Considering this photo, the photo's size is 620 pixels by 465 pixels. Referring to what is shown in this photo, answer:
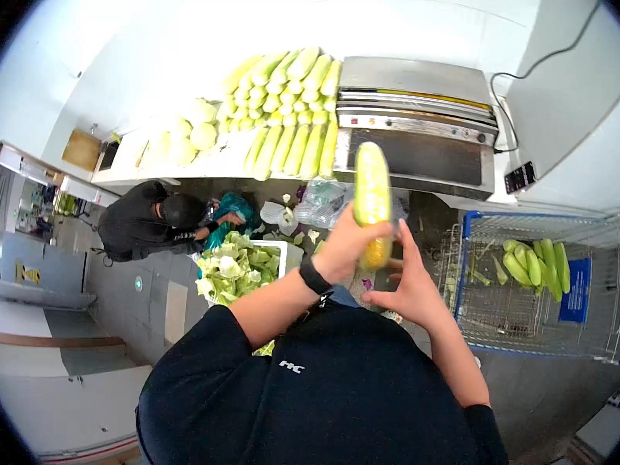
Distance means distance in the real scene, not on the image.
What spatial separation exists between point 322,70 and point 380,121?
0.869 ft

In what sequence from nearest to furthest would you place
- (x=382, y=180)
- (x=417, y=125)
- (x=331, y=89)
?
(x=382, y=180)
(x=417, y=125)
(x=331, y=89)

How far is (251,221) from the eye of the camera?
1711 millimetres

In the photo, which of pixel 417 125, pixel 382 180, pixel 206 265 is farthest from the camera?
pixel 206 265

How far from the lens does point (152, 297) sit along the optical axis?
1.947 meters

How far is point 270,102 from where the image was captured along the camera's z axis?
2.501 ft

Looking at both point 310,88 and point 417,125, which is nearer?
point 417,125

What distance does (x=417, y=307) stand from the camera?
30.2 cm

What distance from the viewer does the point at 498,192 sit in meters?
0.580

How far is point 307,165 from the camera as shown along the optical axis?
0.759 m

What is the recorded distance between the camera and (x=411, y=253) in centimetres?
32.1

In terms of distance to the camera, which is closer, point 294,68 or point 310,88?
point 294,68

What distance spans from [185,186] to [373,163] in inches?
47.86

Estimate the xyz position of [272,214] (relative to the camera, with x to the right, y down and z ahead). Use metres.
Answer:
(-0.261, -0.123, 1.622)

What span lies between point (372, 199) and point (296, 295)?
0.623 feet

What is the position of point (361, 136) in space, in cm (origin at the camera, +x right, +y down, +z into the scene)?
(14.7, -27.9, 64.1)

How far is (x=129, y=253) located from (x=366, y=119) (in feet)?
4.619

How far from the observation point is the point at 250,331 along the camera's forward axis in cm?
35.2

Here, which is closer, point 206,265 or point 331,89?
point 331,89

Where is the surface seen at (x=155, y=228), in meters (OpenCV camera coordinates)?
(-0.805, -0.020, 1.047)

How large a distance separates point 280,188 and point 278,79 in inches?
45.78

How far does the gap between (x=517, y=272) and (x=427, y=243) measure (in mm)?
647

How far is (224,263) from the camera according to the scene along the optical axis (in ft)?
3.774
